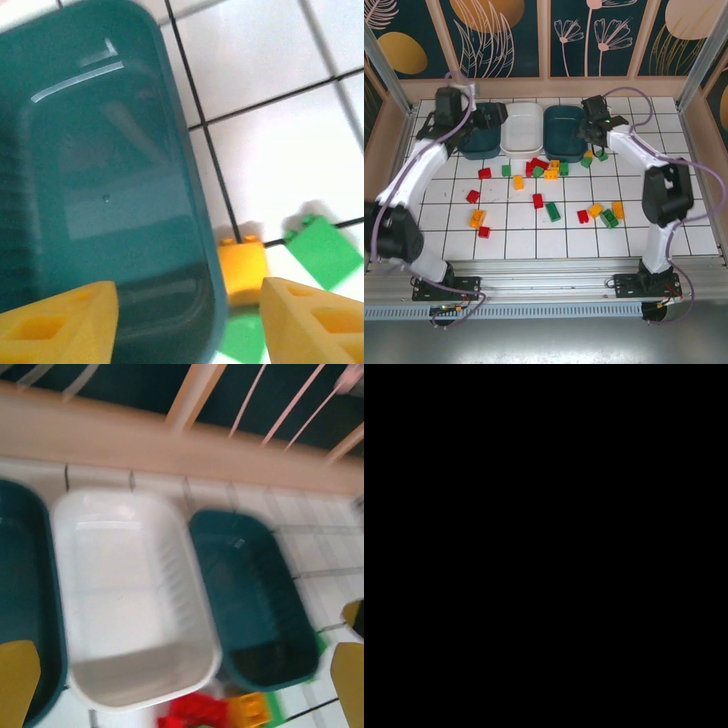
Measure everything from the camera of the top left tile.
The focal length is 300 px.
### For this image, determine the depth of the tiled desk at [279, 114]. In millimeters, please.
219 mm.

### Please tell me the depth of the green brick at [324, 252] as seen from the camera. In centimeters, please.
It's about 18.5 cm away.

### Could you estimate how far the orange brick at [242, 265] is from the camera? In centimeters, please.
Roughly 19.3 cm.

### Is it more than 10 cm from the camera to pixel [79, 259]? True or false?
true

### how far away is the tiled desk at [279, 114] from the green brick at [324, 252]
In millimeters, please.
Approximately 100 mm.

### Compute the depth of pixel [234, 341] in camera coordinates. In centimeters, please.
About 17.3 cm from the camera.

